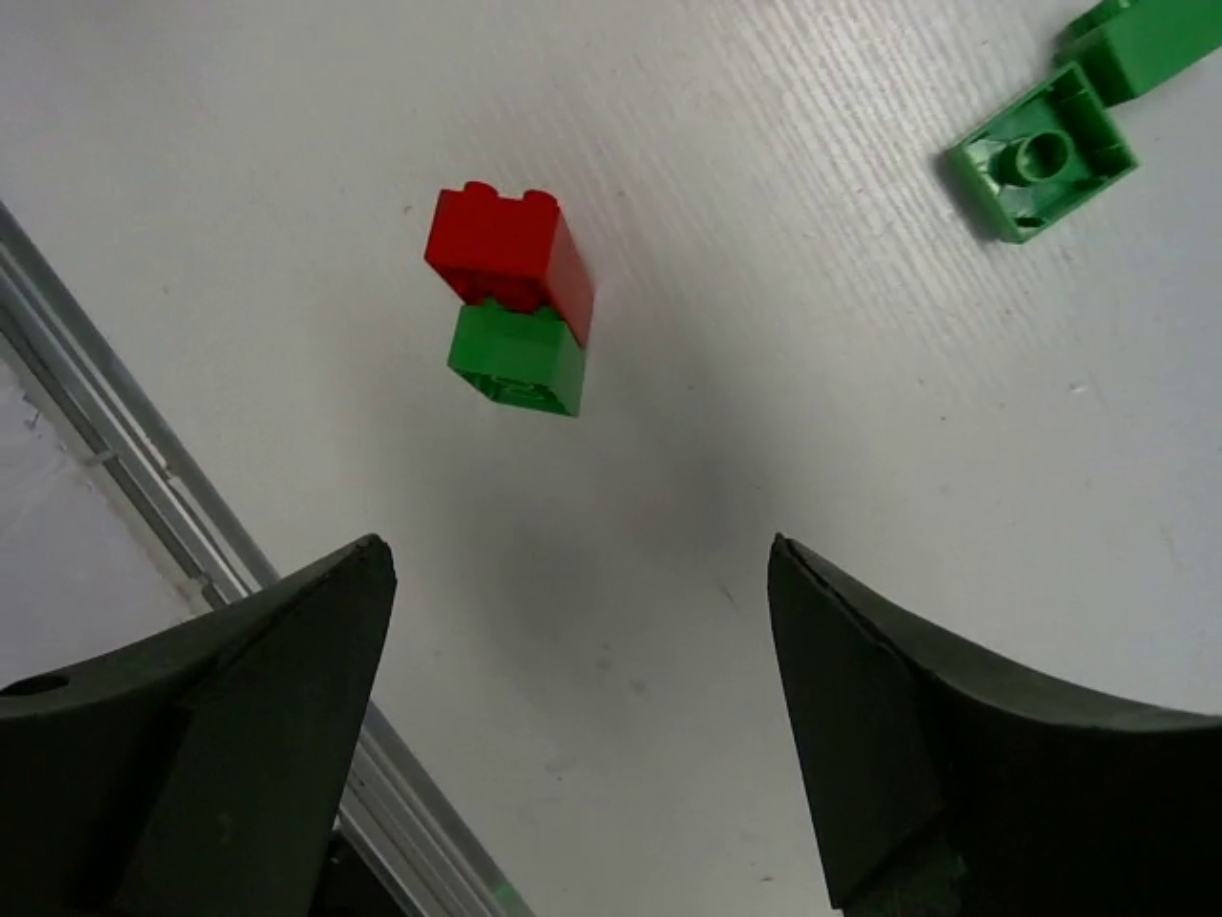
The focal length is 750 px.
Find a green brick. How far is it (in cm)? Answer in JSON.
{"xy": [520, 358], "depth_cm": 21.6}
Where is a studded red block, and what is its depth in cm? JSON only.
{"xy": [506, 249], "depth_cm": 18.6}
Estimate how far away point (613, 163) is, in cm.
23.1
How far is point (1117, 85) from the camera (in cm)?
18.0
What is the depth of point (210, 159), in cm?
25.6
